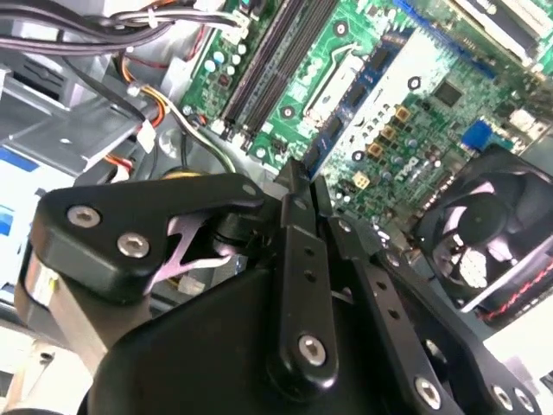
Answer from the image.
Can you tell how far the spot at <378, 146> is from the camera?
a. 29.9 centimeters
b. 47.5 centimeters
a. 29.9 centimeters
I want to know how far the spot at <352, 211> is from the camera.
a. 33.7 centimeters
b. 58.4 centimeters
a. 33.7 centimeters
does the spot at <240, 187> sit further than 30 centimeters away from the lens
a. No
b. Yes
a. No
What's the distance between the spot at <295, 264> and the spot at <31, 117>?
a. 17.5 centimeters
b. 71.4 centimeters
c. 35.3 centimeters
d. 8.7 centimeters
a. 17.5 centimeters
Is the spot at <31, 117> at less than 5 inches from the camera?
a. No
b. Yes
a. No
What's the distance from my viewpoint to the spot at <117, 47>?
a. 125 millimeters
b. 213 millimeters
b. 213 millimeters
